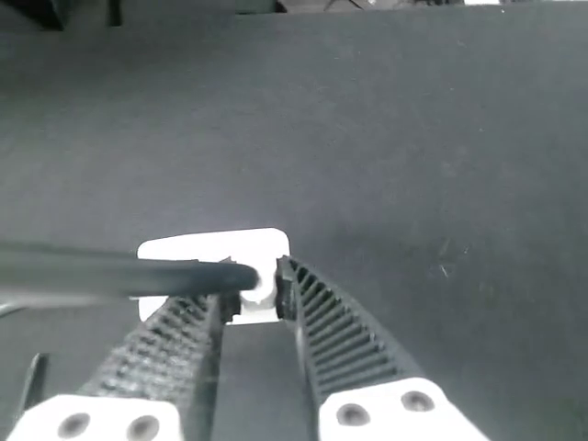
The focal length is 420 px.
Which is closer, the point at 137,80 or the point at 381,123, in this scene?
the point at 381,123

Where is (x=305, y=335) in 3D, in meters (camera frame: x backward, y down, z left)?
(-0.098, 0.029, -0.004)

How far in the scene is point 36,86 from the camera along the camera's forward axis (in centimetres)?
27.9

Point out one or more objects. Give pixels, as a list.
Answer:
- rounded white block (207,249)

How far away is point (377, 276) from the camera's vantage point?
19.7 cm

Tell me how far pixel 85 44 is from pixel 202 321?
0.267 metres

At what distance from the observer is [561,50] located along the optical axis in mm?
235

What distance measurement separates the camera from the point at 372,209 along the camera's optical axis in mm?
211

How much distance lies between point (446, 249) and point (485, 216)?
26 millimetres

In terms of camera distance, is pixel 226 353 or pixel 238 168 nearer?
pixel 226 353

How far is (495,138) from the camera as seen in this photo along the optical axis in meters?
0.218

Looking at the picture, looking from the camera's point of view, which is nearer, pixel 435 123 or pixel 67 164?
pixel 435 123

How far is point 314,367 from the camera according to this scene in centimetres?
8.8

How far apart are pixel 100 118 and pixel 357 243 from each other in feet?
0.578

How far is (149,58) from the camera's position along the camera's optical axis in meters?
0.276

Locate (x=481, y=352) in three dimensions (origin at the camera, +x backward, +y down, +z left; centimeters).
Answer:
(-17.9, 5.9, -8.2)

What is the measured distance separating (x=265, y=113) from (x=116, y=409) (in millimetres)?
196

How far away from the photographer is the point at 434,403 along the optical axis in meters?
0.076
